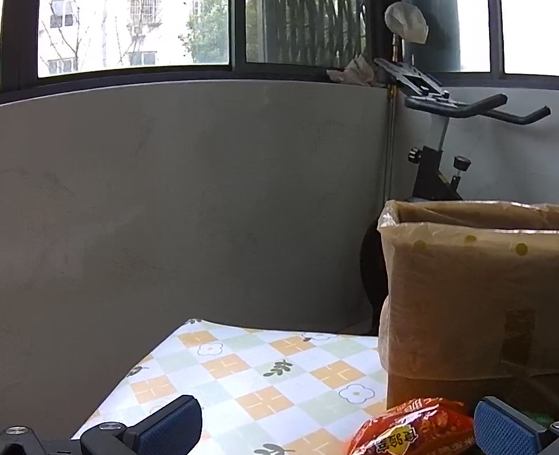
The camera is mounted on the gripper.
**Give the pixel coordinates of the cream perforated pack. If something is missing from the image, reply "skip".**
skip

